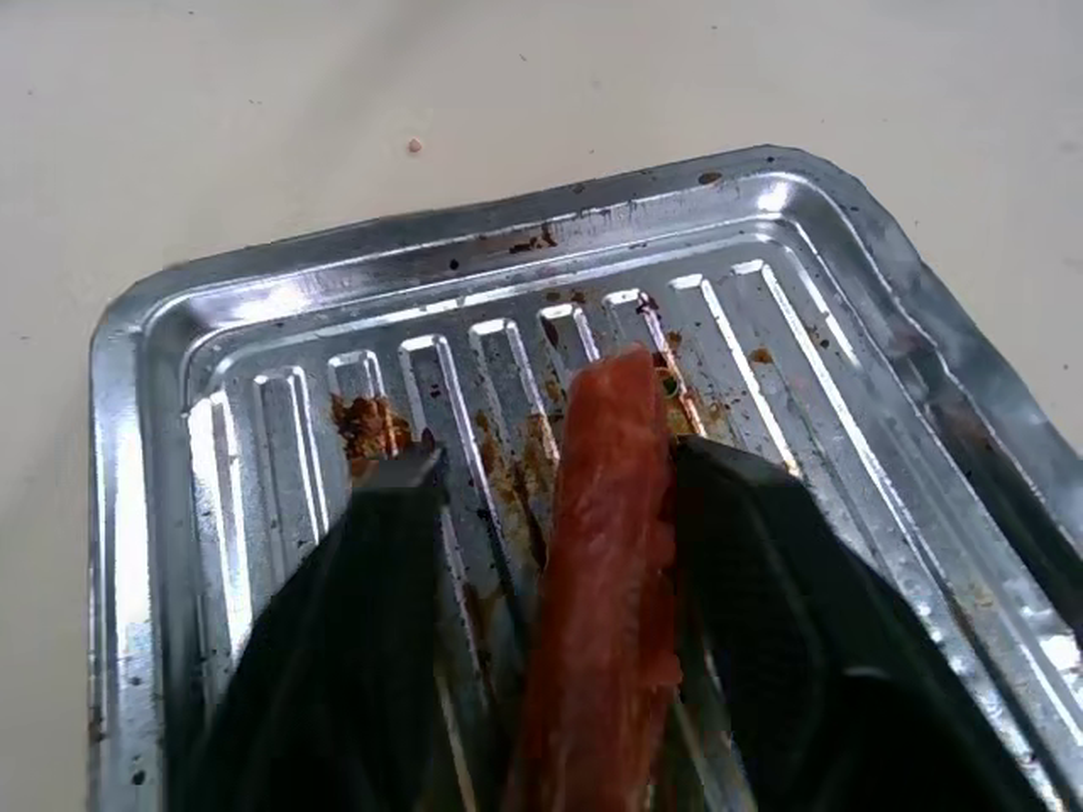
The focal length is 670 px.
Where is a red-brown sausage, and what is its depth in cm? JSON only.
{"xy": [611, 506], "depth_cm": 8.6}
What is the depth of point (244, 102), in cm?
16.0
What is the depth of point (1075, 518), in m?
0.101
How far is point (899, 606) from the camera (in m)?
0.063
